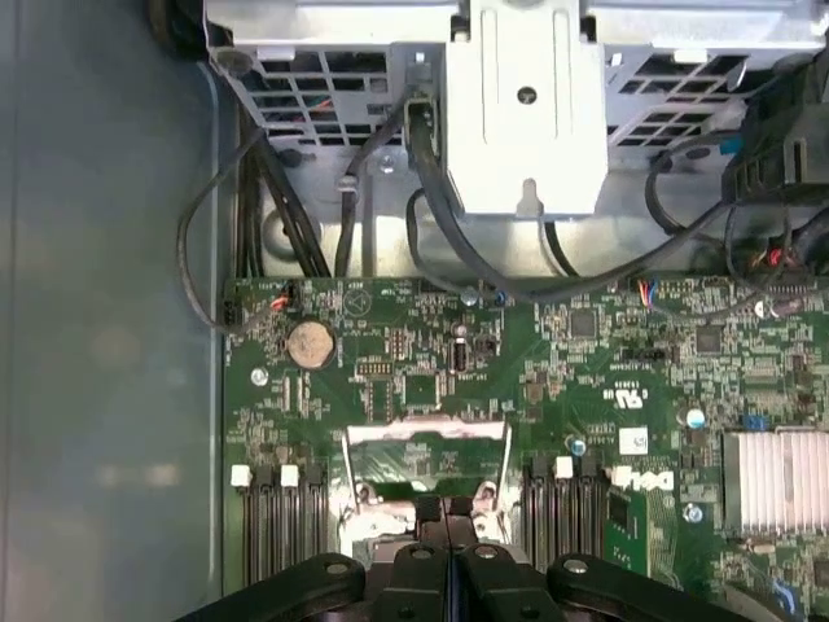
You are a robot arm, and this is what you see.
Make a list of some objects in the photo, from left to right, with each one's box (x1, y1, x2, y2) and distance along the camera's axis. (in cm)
black cable: [176, 130, 272, 334], 21.0 cm
green motherboard: [223, 276, 829, 616], 23.1 cm
black memory slot: [240, 491, 254, 586], 22.5 cm
black cable: [256, 139, 332, 277], 24.1 cm
black memory slot: [258, 487, 273, 581], 22.4 cm
black memory slot: [269, 487, 282, 573], 22.5 cm
black memory slot: [280, 487, 293, 570], 22.4 cm
black memory slot: [303, 486, 328, 559], 22.6 cm
black cable: [334, 97, 405, 277], 20.9 cm
black cable: [405, 188, 496, 299], 23.0 cm
black cable: [409, 113, 728, 303], 16.3 cm
black memory slot: [521, 468, 539, 568], 22.7 cm
black memory slot: [534, 479, 552, 569], 22.7 cm
black cable: [544, 222, 579, 276], 23.7 cm
black memory slot: [553, 479, 571, 557], 22.7 cm
black memory slot: [575, 479, 593, 555], 22.5 cm
black cable: [645, 132, 740, 248], 22.3 cm
silver heatsink: [723, 432, 829, 534], 22.3 cm

